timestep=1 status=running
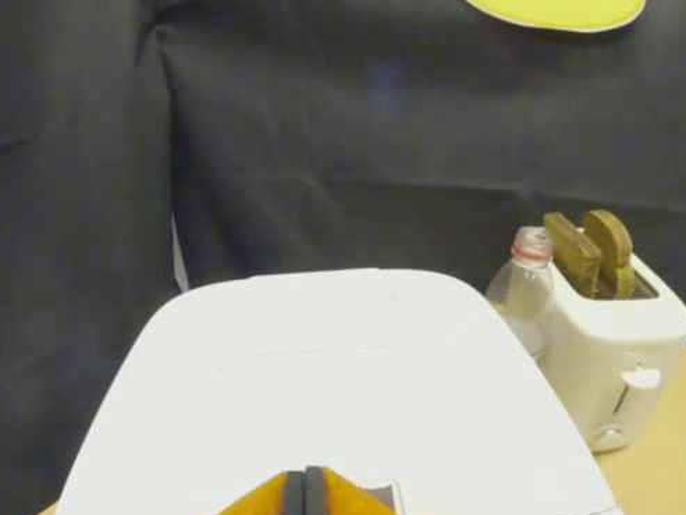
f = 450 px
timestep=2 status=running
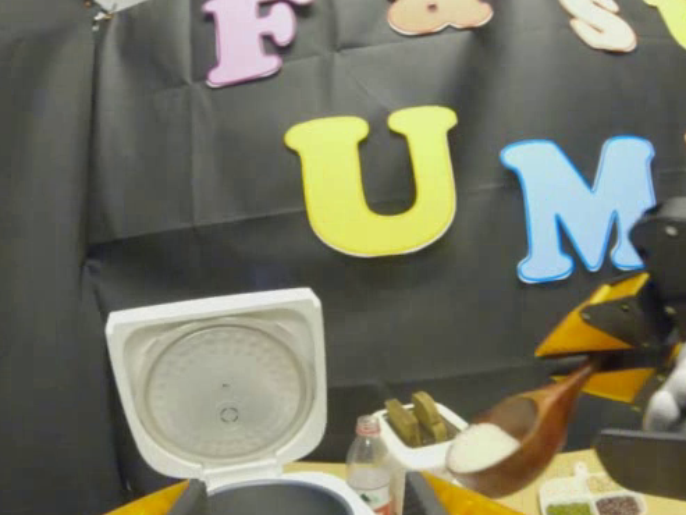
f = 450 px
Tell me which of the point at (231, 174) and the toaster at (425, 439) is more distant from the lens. The point at (231, 174) is the farther one.
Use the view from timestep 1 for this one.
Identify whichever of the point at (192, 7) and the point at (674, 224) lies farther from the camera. The point at (192, 7) is more distant.
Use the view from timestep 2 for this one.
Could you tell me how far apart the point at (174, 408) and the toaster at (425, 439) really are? Close to 38.4 cm.
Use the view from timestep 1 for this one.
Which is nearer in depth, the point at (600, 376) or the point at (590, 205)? The point at (600, 376) is in front.
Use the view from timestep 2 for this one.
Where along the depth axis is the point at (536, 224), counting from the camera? Looks like 85.3 cm.
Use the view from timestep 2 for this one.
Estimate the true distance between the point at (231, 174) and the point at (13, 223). That's roughly 50.3 cm.
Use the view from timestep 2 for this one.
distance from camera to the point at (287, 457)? The camera is 54.7 cm from the point at (287, 457).
